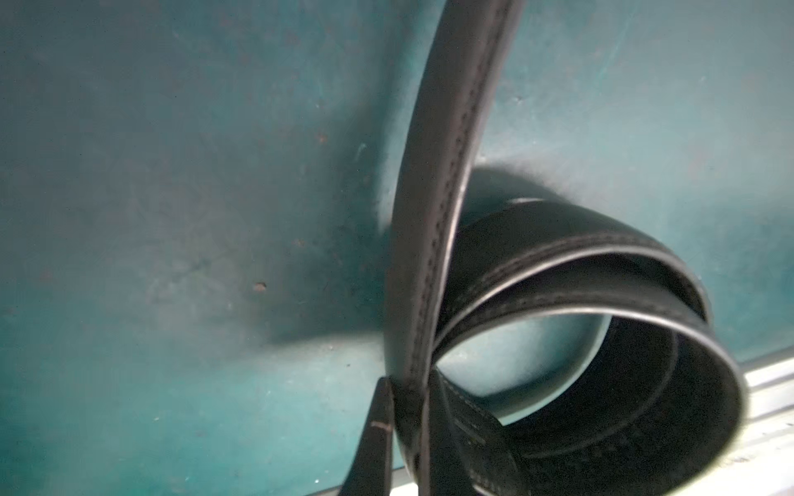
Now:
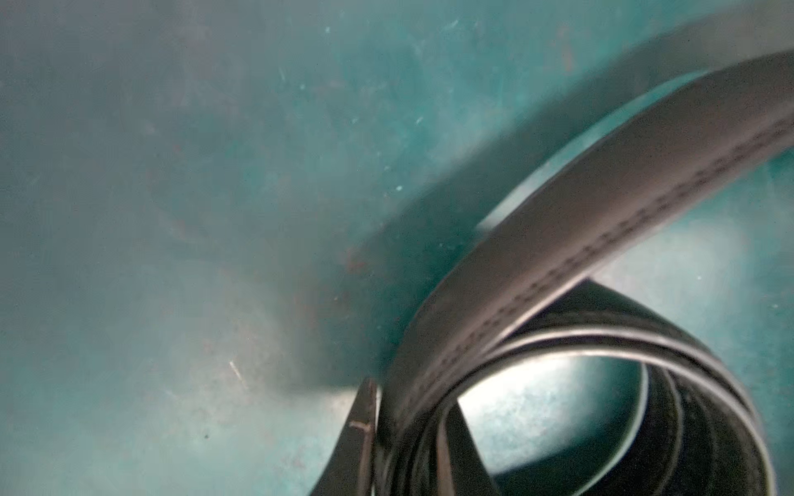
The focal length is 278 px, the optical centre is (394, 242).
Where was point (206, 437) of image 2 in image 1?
out of view
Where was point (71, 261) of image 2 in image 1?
out of view
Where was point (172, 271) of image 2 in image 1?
out of view
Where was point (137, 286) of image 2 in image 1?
out of view
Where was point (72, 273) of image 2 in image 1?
out of view
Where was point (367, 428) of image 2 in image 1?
on the gripper
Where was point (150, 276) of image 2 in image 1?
out of view
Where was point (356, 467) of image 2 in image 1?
on the gripper
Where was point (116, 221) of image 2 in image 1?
out of view
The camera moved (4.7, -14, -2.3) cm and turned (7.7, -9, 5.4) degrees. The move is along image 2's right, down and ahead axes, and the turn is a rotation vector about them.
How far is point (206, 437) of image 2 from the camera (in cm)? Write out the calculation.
In image 1: out of view, so can't triangulate
Estimated depth: about 10.6 cm
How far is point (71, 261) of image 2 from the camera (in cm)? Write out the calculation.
In image 1: out of view, so can't triangulate
Estimated depth: about 9.2 cm
